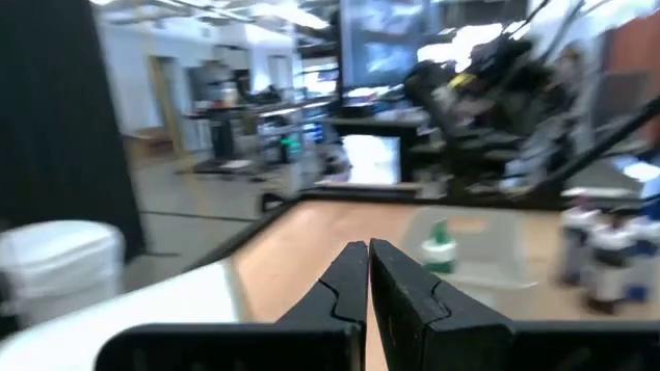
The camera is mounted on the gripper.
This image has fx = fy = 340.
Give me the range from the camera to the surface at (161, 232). 9.0 feet from the camera.
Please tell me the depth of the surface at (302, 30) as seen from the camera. Roughly 15.4 feet from the viewpoint.
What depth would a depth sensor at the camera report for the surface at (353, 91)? That's 4.2 feet.
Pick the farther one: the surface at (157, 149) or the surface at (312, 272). The more distant is the surface at (157, 149).
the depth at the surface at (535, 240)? Looks like 1.8 feet.
